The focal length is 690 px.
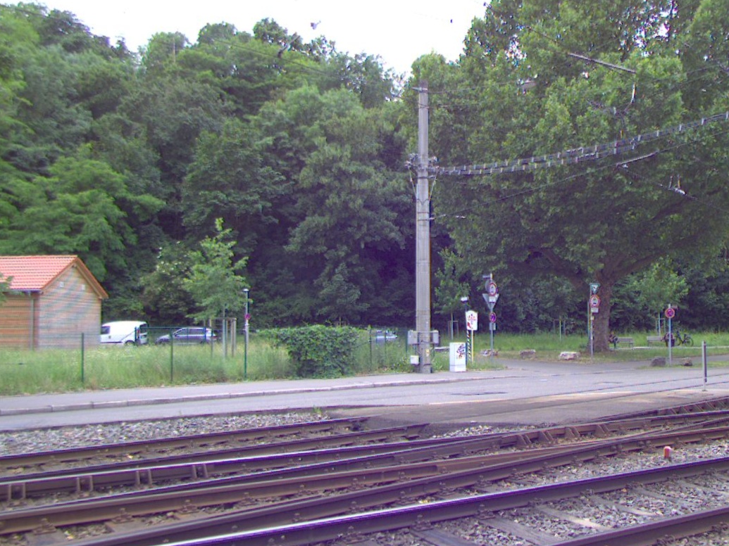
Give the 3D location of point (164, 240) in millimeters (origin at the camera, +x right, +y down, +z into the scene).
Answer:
(-14804, -2227, 53510)

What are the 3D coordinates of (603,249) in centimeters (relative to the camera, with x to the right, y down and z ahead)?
(1328, -128, 3764)

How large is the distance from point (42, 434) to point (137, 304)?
44.0 metres

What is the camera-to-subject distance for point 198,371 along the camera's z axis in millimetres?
22444

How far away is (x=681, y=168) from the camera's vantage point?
31319 mm

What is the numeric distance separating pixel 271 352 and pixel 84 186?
3243 cm

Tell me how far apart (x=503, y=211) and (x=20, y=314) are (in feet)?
78.8

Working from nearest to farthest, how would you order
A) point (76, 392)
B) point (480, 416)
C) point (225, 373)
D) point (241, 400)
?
point (480, 416) < point (241, 400) < point (76, 392) < point (225, 373)

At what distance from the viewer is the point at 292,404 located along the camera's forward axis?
43.0ft

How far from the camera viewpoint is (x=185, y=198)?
5712 cm

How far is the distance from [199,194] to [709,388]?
144 ft

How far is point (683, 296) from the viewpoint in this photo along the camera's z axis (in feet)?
196

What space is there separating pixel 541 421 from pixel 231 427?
4866 millimetres

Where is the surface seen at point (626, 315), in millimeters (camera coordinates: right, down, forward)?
(23399, 3637, 60000)

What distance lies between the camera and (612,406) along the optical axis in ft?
40.5

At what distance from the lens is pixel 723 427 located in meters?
10.4

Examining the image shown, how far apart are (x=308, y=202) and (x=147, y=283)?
43.1 feet

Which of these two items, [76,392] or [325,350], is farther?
[325,350]

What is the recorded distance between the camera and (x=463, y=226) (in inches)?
1573

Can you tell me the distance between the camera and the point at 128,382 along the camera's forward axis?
2068 centimetres

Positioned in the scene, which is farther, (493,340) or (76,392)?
(493,340)

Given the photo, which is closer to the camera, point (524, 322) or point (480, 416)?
point (480, 416)

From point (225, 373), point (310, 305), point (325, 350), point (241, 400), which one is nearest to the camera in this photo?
point (241, 400)
